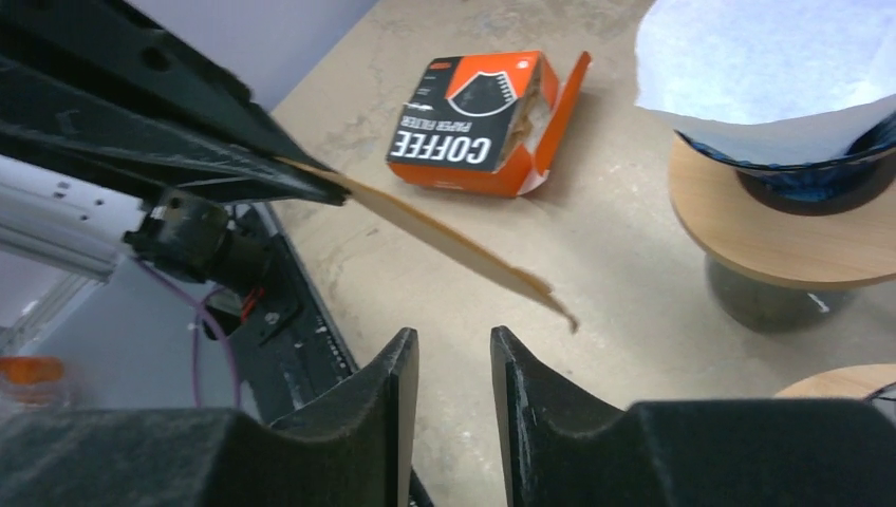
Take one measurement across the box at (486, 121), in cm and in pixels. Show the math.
Physical size ≈ 14.4 cm
Edges: (477, 193), (495, 54)
Size in the image = √((495 - 477)² + (193 - 54)²) = 140 px
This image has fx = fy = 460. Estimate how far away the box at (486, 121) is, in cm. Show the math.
Depth = focal length · physical size / size in the image = 460 · 14.4 / 140 = 47.3 cm
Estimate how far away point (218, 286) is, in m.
0.573
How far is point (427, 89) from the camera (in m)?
0.477
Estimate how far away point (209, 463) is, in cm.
3.7
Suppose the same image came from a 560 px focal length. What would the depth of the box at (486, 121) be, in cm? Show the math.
Depth = focal length · physical size / size in the image = 560 · 14.4 / 140 = 57.6 cm
